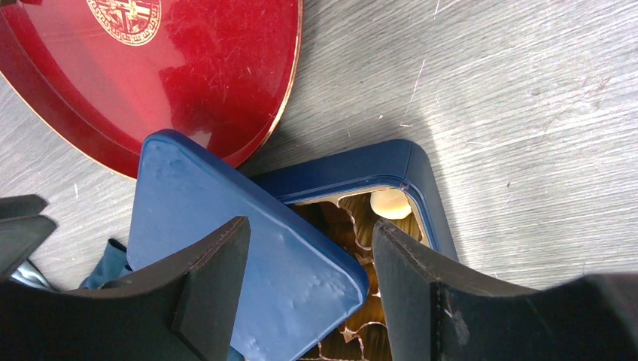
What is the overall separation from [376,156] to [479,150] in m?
0.07

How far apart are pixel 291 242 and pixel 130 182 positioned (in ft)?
0.77

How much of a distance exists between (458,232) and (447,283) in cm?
19.0

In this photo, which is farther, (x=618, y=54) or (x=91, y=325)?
(x=618, y=54)

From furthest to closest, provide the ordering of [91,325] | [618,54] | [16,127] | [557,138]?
[16,127]
[557,138]
[618,54]
[91,325]

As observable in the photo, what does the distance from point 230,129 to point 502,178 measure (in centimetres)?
20.4

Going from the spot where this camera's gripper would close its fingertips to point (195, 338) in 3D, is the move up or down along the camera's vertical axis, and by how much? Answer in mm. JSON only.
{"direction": "down", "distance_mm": 22}

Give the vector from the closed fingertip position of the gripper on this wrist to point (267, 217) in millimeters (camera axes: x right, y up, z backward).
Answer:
(-27, -3, -57)

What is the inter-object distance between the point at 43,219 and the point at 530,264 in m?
0.34

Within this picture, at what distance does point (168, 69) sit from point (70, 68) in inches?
4.38

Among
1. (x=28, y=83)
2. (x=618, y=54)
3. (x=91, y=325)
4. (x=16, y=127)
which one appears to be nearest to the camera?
(x=91, y=325)

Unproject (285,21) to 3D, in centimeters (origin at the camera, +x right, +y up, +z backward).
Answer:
(-1.9, 10.4, -20.6)

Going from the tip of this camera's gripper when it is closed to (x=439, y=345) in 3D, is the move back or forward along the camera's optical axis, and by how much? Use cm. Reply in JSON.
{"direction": "back", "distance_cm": 7.8}

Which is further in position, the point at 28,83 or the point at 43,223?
the point at 28,83

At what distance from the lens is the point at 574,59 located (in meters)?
0.17

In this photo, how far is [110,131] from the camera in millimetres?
314

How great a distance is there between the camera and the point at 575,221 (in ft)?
0.70

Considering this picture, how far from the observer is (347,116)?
22.9 centimetres

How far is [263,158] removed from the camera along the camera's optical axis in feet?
0.89

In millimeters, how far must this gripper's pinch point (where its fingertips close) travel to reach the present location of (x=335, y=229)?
98

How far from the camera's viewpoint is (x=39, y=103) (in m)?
0.30

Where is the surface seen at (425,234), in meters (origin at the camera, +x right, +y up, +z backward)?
(0.064, -0.029, -0.188)

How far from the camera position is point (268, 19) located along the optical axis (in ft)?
0.69

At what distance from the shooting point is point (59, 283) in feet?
1.80

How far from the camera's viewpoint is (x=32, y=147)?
1.227 ft

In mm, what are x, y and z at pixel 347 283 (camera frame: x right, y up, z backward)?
(21, -62, -204)

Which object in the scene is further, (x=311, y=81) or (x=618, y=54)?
(x=311, y=81)
